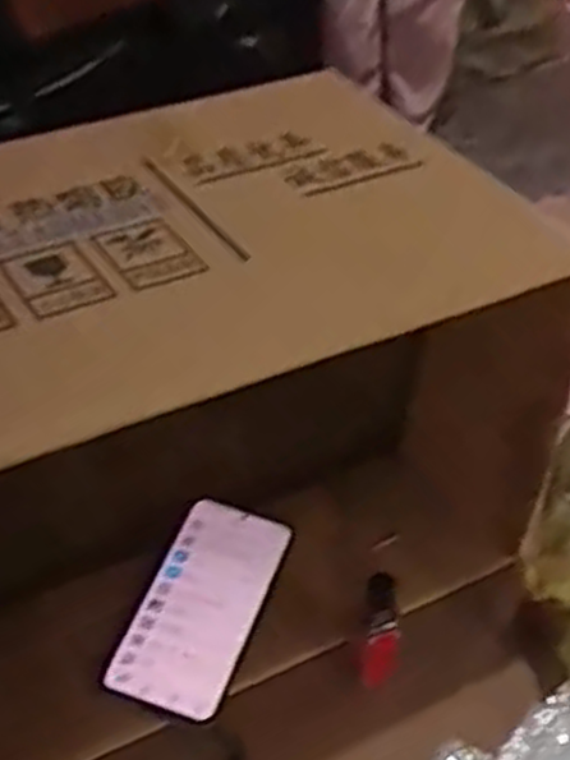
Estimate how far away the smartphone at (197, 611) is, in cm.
65.3
